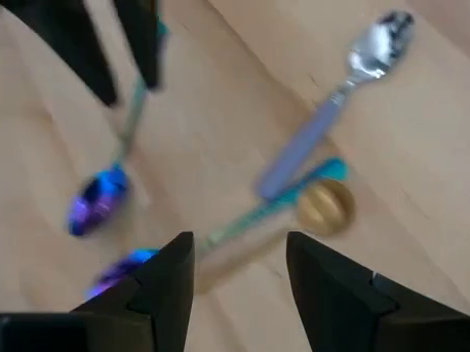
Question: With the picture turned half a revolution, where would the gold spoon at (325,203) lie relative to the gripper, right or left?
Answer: left

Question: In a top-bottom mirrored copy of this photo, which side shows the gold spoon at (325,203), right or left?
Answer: right

